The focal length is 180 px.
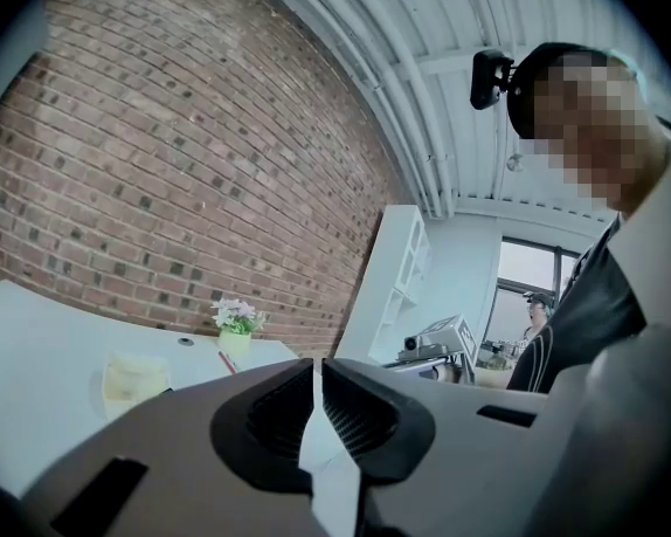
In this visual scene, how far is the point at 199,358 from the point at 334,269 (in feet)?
2.96

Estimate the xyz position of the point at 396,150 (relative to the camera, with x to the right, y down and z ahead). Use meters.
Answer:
(0.625, -1.186, 1.545)

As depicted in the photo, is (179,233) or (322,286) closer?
(179,233)

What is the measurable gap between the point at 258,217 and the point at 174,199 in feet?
1.11

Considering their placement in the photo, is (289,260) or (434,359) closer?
(434,359)

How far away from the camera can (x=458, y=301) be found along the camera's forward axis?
1950mm

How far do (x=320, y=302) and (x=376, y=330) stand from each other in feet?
1.44

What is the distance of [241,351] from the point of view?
1.901 feet

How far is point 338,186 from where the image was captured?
1.05 metres

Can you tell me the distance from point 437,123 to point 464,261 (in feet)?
5.58

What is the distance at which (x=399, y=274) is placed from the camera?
122.5 centimetres

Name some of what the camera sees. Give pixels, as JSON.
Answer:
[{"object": "holder", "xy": [135, 380]}]

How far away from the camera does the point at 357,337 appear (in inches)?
48.46

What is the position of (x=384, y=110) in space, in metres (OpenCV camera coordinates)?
(0.415, -1.307, 1.159)

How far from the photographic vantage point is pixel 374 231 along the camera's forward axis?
1.49 meters

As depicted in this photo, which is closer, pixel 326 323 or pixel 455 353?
pixel 455 353

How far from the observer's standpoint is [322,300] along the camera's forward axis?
44.85 inches

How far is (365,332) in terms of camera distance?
3.976 ft
